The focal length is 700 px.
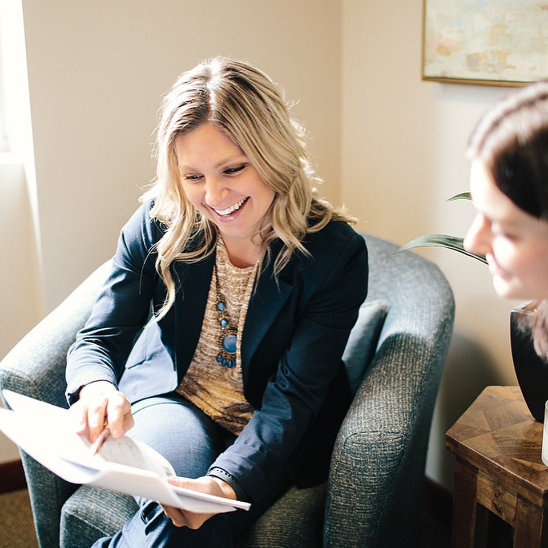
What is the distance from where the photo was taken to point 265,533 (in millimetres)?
1286

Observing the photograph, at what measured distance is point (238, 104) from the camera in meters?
1.27

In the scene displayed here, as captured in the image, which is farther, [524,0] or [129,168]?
[129,168]

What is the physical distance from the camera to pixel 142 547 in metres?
1.17

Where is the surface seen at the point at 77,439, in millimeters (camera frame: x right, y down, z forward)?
(-306, 257, 1094)

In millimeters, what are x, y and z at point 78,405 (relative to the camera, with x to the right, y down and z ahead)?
(-332, 222, 1194)

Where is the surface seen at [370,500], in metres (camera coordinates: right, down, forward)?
(0.17, 0.40, 1.23)

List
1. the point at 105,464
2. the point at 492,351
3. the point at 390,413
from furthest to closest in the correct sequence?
1. the point at 492,351
2. the point at 390,413
3. the point at 105,464

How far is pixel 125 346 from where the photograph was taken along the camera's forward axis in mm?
1473

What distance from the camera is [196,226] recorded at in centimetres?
147

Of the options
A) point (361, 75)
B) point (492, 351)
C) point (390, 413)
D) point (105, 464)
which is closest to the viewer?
point (105, 464)

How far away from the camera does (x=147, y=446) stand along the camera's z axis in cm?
117

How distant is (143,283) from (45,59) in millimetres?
707

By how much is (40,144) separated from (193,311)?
70cm

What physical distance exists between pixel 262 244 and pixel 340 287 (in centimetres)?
18

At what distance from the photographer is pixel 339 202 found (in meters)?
2.26

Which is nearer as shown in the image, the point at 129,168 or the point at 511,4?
the point at 511,4

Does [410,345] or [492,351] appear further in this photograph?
[492,351]

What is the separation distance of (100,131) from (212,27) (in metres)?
0.43

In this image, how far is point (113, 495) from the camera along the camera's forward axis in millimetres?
1381

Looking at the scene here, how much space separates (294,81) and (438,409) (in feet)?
3.43

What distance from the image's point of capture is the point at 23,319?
2018 millimetres

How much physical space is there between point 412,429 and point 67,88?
1.22 metres
